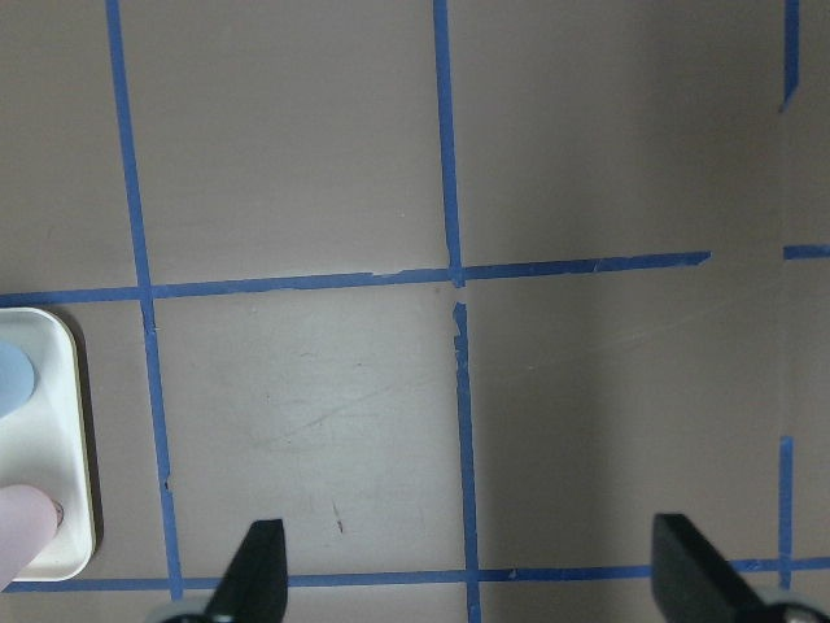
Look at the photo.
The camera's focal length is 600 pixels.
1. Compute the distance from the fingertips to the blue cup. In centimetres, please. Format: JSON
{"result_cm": 43.4}
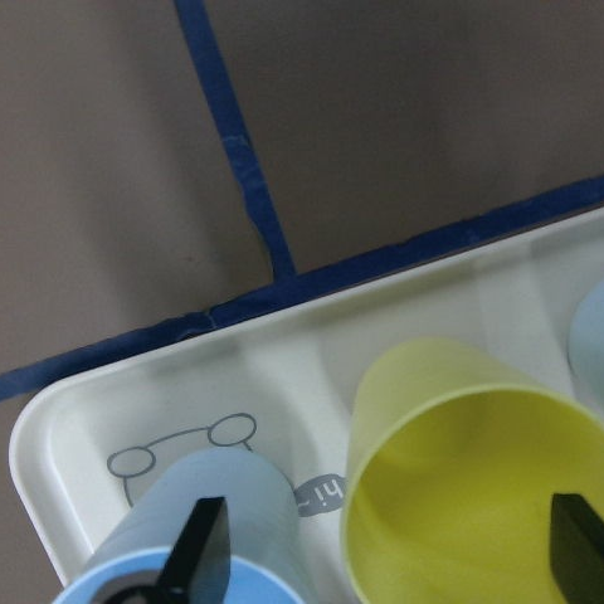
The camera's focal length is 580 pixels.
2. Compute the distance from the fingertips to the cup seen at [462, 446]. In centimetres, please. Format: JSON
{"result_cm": 6.8}
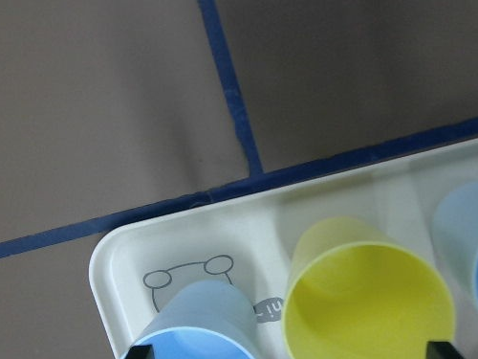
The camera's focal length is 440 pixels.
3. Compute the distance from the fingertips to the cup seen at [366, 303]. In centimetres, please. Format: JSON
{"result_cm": 10.8}
